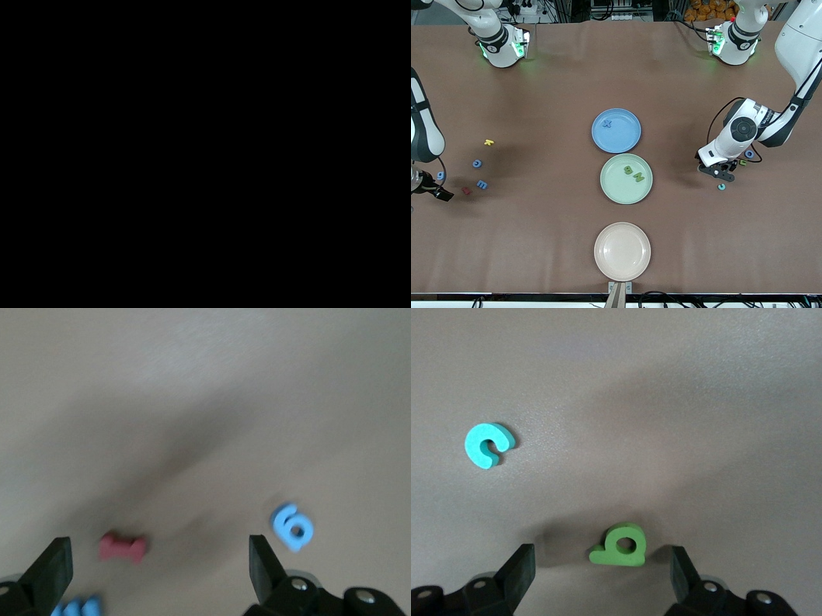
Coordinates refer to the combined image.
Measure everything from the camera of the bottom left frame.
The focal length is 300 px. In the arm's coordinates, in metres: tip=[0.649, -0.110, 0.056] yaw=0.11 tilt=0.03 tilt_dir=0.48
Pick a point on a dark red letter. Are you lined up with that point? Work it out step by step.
Dark red letter: at (123, 547)
Where the gripper would land: (163, 502)
Error right in the image ≈ -0.031 m
Error up in the image ≈ -0.031 m
Image right, in the arm's axes = (cos(yaw), sin(yaw)) = (cos(0.11), sin(0.11)) = (0.994, 0.110)
Image up, in the arm's axes = (-sin(yaw), cos(yaw)) = (-0.110, 0.994)
Move = error right × image right + error up × image up = -0.031 × (0.994, 0.110) + (-0.031) × (-0.110, 0.994) = (-0.027, -0.034) m
Goal = tip + move = (0.649, -0.110) + (-0.027, -0.034) = (0.622, -0.144) m
Distance to move = √((-0.027)² + (-0.034)²) = 0.043 m
Lined up (within 0.02 m)? 0.043 ≥ 0.02, so no
